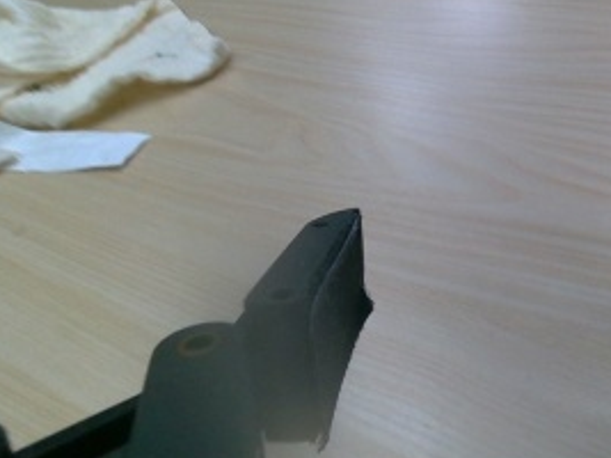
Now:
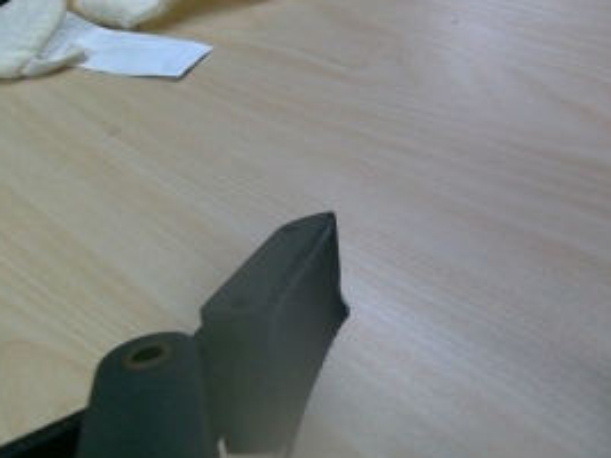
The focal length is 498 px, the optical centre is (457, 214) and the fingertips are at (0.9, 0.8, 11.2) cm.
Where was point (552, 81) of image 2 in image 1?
[459, 149]
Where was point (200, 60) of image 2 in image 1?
[141, 148]
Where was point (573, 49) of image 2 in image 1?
[478, 119]
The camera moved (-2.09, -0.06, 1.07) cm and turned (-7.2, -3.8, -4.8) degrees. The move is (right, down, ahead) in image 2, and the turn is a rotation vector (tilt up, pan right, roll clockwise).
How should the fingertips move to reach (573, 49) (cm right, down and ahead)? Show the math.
Match in image 1: (478, 119)
Lens distortion: small
Without the rotation = (478, 119) rotated by (7.2, 3.8, 4.8) degrees = (523, 55)
Parallax in x = 523 − 573 = -50 px
Pixels from centre = 523 − 457 = 66 px
Depth = (focal length × move right − pixels from centre × move ahead) ÷ parallax = (498 × (-2.09) − 66 × 1.07) ÷ (-50) = (-1040.82 − 70.62) ÷ (-50) = -1111.44 ÷ (-50) = 22.2 cm
Right of the camera = (x − centre x) × depth ÷ focal length = (573 − 457) × 22.2 ÷ 498 = 5.2 cm
Down from the camera = (y − centre y) × depth ÷ focal length = (49 − 214) × 22.2 ÷ 498 = -7.4 cm
From the fingertips = (right, down, depth) − fingertips = (5.2, -7.4, 22.2) − (0.9, 0.8, 11.2) = (4.3, -8.2, 11.0) cm
Between the fingers? no
